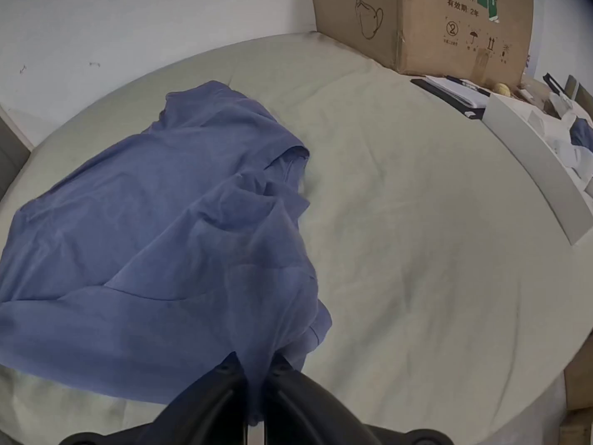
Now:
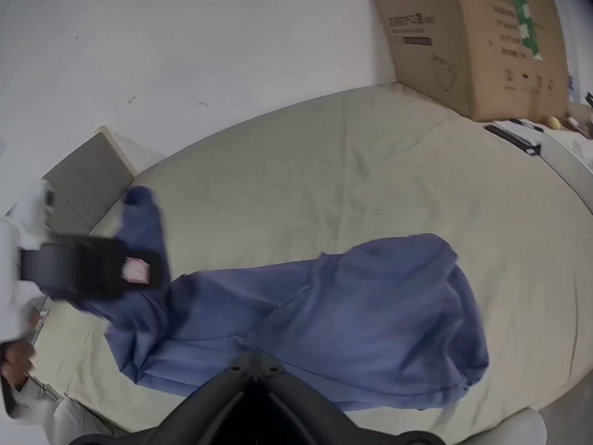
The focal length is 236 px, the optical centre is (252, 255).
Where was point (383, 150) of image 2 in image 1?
[267, 101]
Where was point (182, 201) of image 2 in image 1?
[52, 182]
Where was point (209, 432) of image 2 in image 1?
on the gripper
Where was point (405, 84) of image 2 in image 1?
[323, 33]
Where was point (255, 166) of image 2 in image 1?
[123, 132]
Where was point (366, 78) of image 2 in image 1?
[280, 25]
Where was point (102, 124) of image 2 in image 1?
out of view
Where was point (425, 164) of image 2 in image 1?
[318, 118]
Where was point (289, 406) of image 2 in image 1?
on the gripper
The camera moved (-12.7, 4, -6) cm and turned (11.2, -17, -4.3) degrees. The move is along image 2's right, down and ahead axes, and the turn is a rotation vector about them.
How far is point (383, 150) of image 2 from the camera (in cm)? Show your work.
Same point in image 1: (267, 101)
Lens distortion: too large to triangulate
Depth by eye ≈ 40.9 cm
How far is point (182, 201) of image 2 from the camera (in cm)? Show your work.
Same point in image 1: (52, 182)
Lens distortion: too large to triangulate
Depth by eye ≈ 61.9 cm
